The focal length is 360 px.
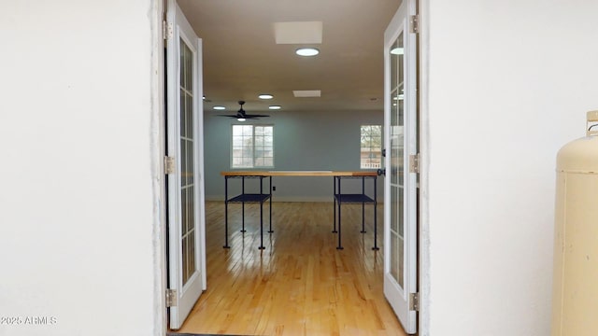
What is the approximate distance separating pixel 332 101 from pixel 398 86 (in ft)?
16.3

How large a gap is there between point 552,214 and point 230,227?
4505 mm

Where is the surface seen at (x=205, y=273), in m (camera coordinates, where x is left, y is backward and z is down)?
(0.73, -2.80, 0.83)

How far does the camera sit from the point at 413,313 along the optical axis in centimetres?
206

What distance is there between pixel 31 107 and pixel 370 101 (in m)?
6.07

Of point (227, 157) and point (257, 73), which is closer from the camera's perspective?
point (257, 73)

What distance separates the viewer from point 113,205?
1.92 meters

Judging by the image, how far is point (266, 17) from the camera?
2807 millimetres

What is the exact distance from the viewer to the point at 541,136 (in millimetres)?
1843

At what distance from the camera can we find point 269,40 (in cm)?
336

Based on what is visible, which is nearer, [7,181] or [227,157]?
[7,181]

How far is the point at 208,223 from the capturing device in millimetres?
5949

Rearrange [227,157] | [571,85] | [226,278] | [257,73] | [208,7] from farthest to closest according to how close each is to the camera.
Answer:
1. [227,157]
2. [257,73]
3. [226,278]
4. [208,7]
5. [571,85]

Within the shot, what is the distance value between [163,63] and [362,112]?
7294 mm

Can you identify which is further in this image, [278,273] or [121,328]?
[278,273]

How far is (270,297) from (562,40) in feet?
7.95

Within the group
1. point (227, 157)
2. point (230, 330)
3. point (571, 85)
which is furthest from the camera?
point (227, 157)

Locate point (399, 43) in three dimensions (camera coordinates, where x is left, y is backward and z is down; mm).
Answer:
(-633, -2268, -786)

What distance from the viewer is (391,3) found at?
255cm

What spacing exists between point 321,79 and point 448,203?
3.61 metres

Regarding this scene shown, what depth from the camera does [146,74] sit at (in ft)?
6.25

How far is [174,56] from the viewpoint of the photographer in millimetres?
2080

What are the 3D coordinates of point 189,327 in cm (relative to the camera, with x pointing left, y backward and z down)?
(67, -220, 97)
